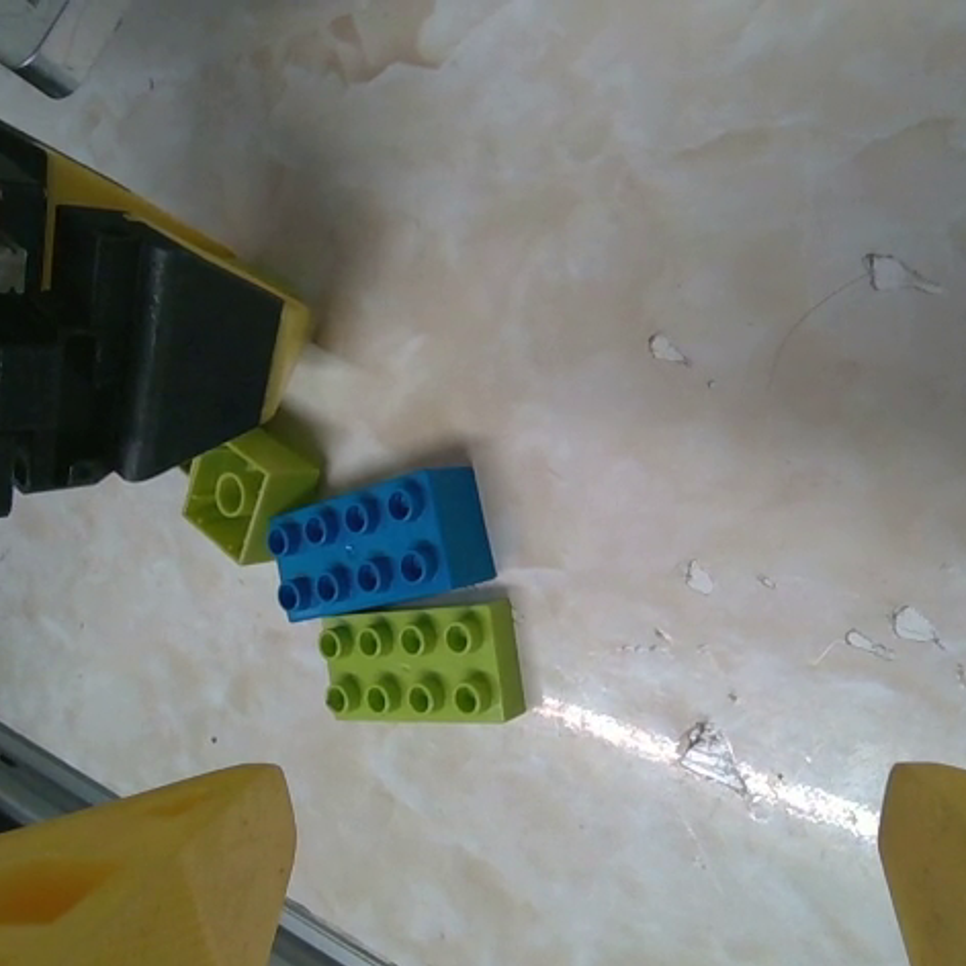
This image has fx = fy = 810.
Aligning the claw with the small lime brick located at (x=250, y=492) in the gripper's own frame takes 0.098 m to the left and 0.029 m down.
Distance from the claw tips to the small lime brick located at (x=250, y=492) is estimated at 0.179 m.
